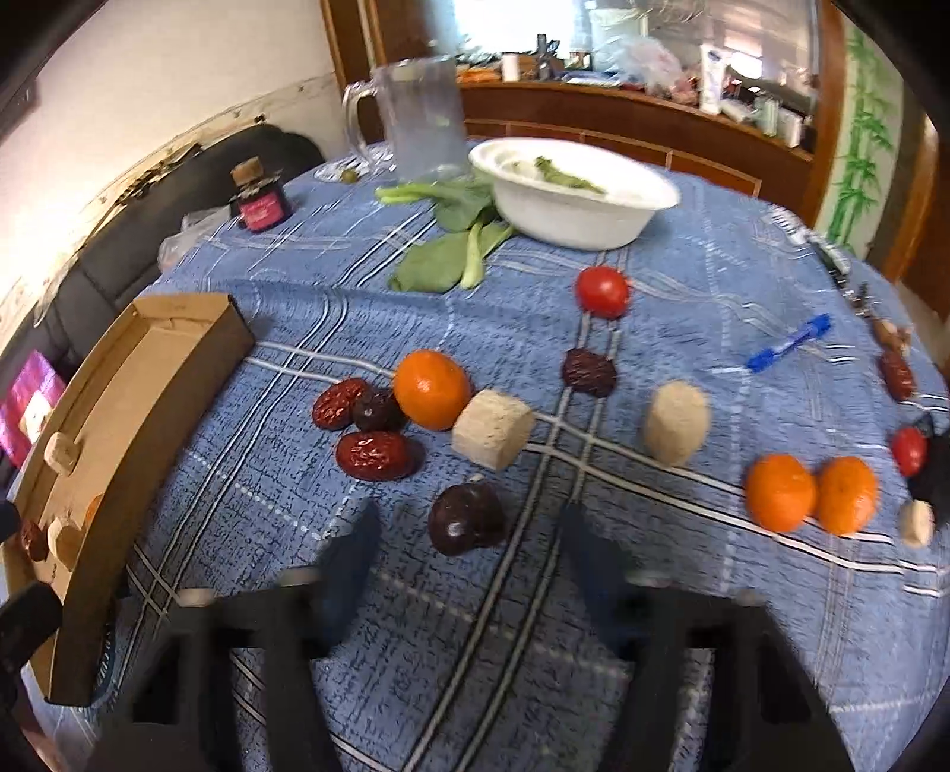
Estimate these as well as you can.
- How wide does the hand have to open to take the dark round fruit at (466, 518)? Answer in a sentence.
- Side to side, the width of the dark round fruit at (466, 518) is about 26 millimetres.
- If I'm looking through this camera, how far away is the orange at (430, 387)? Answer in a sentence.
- The orange at (430, 387) lies at roughly 143 millimetres from the camera.
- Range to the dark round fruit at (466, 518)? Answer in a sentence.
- The depth at the dark round fruit at (466, 518) is 118 millimetres.
